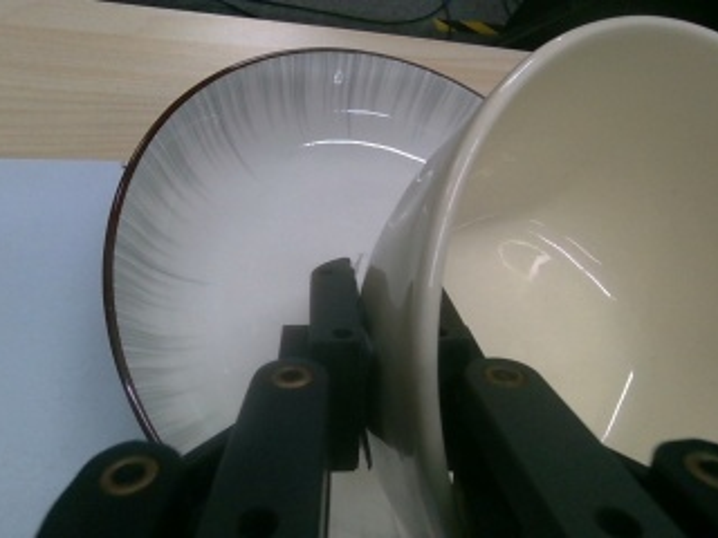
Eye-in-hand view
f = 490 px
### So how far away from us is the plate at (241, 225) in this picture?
6.2 in

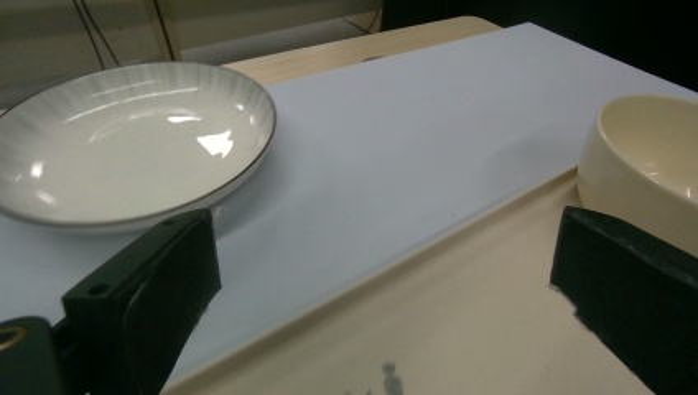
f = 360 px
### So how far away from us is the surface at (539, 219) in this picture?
9.3 in

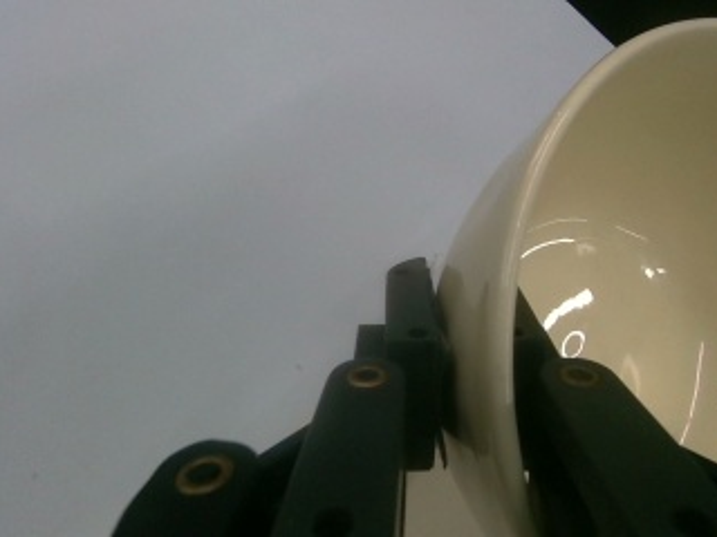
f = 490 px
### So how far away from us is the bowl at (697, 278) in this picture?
4.7 in

